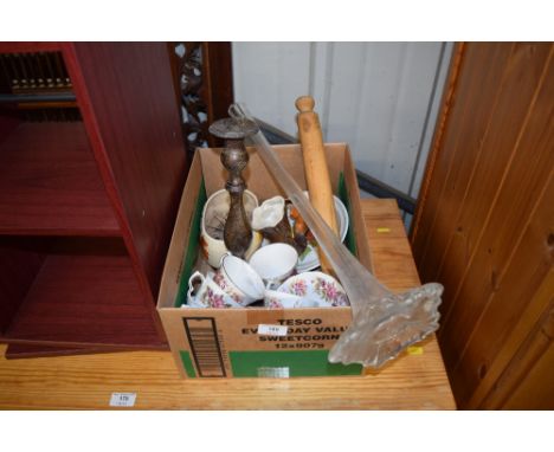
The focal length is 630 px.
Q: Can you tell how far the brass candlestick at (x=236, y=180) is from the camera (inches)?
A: 40.7 inches.
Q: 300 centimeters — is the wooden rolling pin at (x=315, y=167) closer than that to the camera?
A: yep
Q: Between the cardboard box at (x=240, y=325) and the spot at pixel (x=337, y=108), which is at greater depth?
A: The spot at pixel (x=337, y=108), I'd say.
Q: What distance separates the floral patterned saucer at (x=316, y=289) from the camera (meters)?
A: I'd estimate 1.034 meters.
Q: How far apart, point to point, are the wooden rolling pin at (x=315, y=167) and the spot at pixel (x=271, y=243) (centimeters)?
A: ~16.0 centimeters
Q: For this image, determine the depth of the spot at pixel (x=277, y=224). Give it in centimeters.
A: 113.4 centimeters or so.
